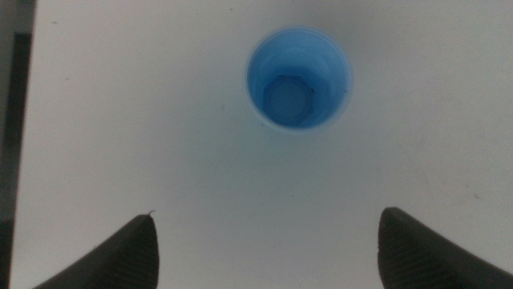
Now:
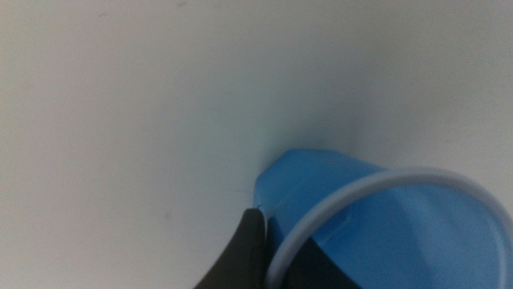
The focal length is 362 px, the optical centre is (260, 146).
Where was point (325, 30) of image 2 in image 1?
[312, 15]
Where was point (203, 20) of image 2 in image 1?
[250, 11]
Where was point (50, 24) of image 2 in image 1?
[180, 14]
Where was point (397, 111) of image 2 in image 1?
[354, 56]
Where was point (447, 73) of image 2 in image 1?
[382, 36]
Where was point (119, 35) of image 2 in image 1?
[211, 18]
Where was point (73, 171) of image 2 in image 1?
[183, 83]
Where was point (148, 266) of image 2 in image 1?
[216, 138]
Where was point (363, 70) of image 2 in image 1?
[333, 34]
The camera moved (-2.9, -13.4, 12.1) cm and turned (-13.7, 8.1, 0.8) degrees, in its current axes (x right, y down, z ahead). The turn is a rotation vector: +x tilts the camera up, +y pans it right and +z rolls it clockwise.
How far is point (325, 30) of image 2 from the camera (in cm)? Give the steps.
Match in image 1: (312, 15)
Lens distortion: small
Without the rotation = (312, 15) rotated by (13.7, -8.1, -0.8) degrees = (261, -93)
Disparity in y = -93 - 30 = -123 px
Pixels from centre = -93 - 146 = -239 px
Depth = (focal length * move down - pixels from centre * move ahead) / disparity = (362 * (-13.4) - (-239) * 12.1) / (-123) = (-4850.8 - (-2891.9)) / (-123) = -1958.9 / (-123) = 15.9 cm
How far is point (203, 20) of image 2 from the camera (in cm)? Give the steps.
Match in image 1: (250, 11)
Lens distortion: small
Without the rotation = (250, 11) rotated by (13.7, -8.1, -0.8) degrees = (190, -102)
Disparity in y = -102 - 20 = -122 px
Pixels from centre = -102 - 146 = -248 px
Depth = (focal length * move down - pixels from centre * move ahead) / disparity = (362 * (-13.4) - (-248) * 12.1) / (-122) = (-4850.8 - (-3000.8)) / (-122) = -1850 / (-122) = 15.2 cm
